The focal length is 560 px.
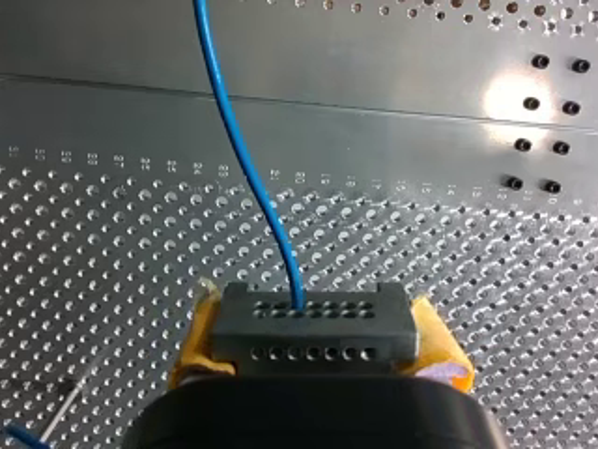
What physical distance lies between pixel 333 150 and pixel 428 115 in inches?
3.00

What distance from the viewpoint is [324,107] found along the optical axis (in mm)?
425

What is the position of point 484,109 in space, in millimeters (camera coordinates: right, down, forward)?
(140, -86, 424)

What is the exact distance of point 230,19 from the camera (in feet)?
1.337

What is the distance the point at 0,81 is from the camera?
1.380ft

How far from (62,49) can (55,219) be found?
0.130 m

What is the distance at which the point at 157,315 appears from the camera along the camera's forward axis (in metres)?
0.473

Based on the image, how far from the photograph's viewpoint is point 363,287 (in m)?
0.468

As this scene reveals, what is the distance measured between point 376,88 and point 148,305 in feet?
0.835

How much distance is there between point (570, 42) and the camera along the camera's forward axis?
41.1 cm

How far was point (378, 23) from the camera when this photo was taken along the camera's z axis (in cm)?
40.7

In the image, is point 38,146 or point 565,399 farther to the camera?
point 565,399

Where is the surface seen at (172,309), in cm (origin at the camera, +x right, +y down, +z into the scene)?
(-10.6, 7.2, 47.2)

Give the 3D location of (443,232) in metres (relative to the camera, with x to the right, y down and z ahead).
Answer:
(0.117, 0.007, 0.452)

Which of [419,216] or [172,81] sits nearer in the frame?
[172,81]

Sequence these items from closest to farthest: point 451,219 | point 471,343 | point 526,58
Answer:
point 526,58, point 451,219, point 471,343

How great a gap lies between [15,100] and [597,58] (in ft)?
1.406

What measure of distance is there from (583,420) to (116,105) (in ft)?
1.574

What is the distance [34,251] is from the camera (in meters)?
0.457

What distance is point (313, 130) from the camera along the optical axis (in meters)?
0.429

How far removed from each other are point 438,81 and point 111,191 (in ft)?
0.865

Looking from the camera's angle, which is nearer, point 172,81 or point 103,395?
point 172,81

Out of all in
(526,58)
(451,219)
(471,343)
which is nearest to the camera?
(526,58)
